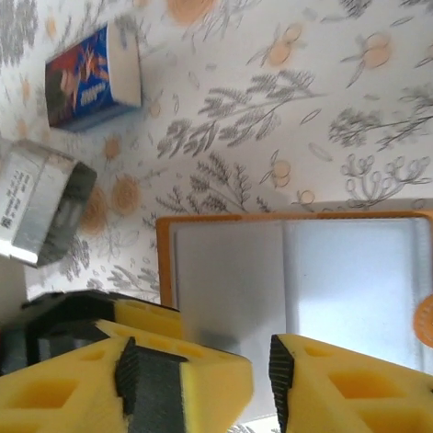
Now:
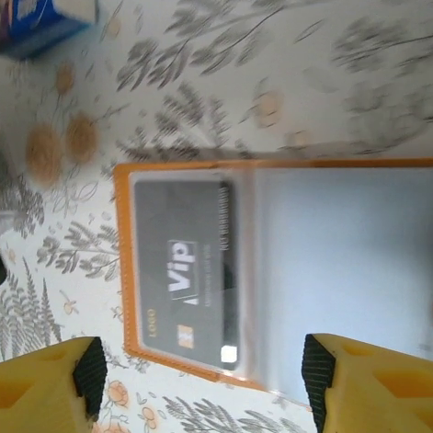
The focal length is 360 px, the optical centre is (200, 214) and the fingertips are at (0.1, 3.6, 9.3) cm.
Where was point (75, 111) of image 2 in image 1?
[121, 173]
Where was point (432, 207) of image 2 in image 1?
[409, 247]
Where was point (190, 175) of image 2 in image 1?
[221, 225]
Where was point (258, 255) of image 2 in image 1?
[280, 288]
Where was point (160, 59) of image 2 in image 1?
[193, 134]
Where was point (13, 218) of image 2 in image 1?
[60, 263]
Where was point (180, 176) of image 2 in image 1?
[213, 227]
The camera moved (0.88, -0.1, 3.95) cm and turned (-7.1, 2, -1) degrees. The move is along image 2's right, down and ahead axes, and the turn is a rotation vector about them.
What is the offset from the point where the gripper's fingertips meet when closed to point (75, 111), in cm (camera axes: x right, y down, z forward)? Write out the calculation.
In image 1: (121, 173)
Lens distortion: small
With the camera's turn undone = (121, 173) rotated by (7.1, -2, 1) degrees = (107, 125)
Shift in x = 107 - 75 = 32 px
Pixels from centre = 107 - 200 = -93 px
Depth = (focal length * move right - pixels from centre * move ahead) / shift = (360 * 0.88 - (-93) * 3.95) / 32 = (316.8 - (-367.35)) / 32 = 684.15 / 32 = 21.4 cm
Right of the camera = (x - centre x) * depth / focal length = (75 - 200) * 21.4 / 360 = -7.4 cm
Down from the camera = (y - centre y) * depth / focal length = (111 - 214) * 21.4 / 360 = -6.1 cm
Offset = (right, down, depth) - fingertips = (-7.4, -6.1, 21.4) - (0.1, 3.6, 9.3) = (-7.5, -9.7, 12.1) cm
If I closed now, would that point be between the fingertips? no
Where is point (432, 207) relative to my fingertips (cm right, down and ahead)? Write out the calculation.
In image 1: (409, 247)
Lens distortion: small
With the camera's turn undone = (409, 247) rotated by (7.1, -2, 1) degrees = (391, 206)
Shift in x = 391 - 432 = -41 px
Pixels from centre = 391 - 200 = 191 px
Depth = (focal length * move right - pixels from centre * move ahead) / shift = (360 * 0.88 - 191 * 3.95) / (-41) = (316.8 - 754.45) / (-41) = -437.65 / (-41) = 10.7 cm
Right of the camera = (x - centre x) * depth / focal length = (432 - 200) * 10.7 / 360 = 6.9 cm
Down from the camera = (y - centre y) * depth / focal length = (207 - 214) * 10.7 / 360 = -0.2 cm
Offset = (right, down, depth) - fingertips = (6.9, -0.2, 10.7) - (0.1, 3.6, 9.3) = (6.8, -3.8, 1.4) cm
If I closed now, would that point be between the fingertips? no
